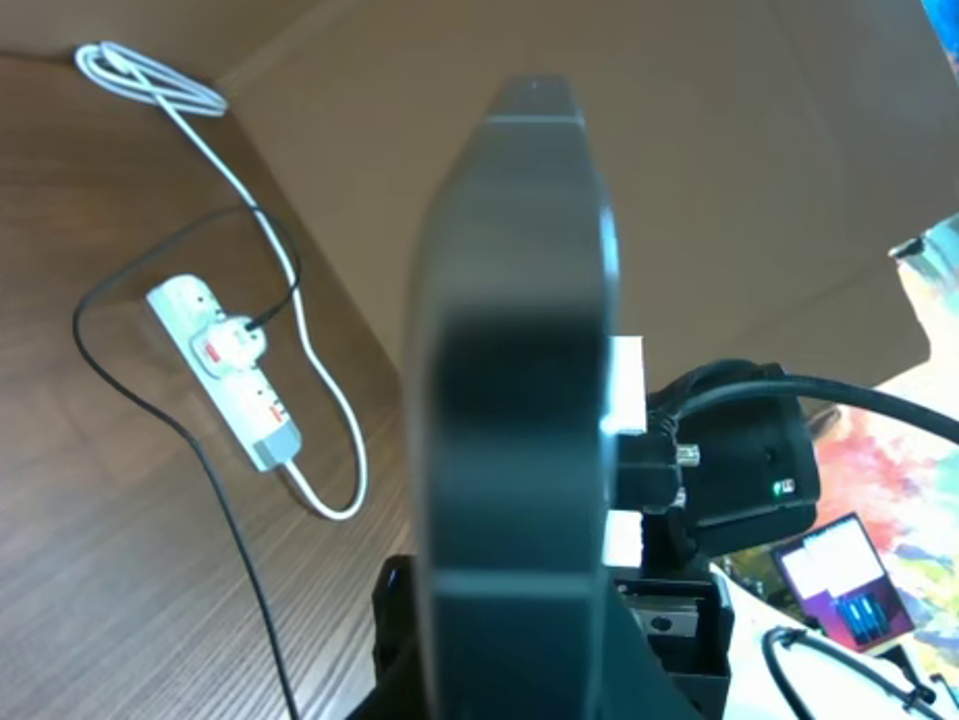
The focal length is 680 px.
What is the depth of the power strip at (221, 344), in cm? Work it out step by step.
Actual span ≈ 20.1 cm
Opposite edges: (177, 276), (293, 453)
Span in the image = √((293 − 177)² + (453 − 276)²) = 212 px
Distance from the camera = focal length × actual span / span in the image = 680 × 20.1 / 212 = 64.5 cm
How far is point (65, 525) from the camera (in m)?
0.47
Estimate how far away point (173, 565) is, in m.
0.52
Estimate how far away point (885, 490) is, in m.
2.32
